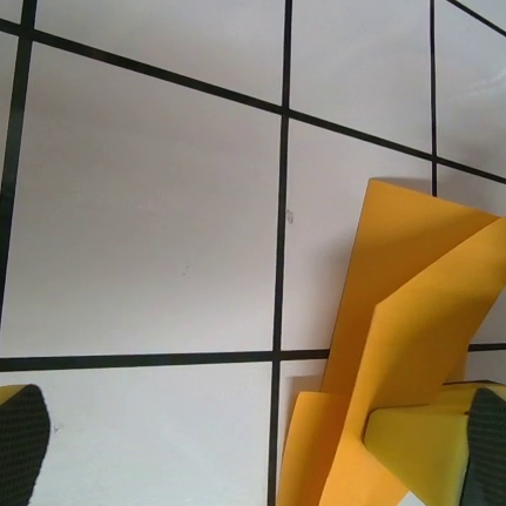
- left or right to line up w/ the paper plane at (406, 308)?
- Right.
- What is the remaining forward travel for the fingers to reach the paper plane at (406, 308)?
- 83mm.
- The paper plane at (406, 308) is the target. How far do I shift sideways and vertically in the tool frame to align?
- Right 59mm / down 34mm.
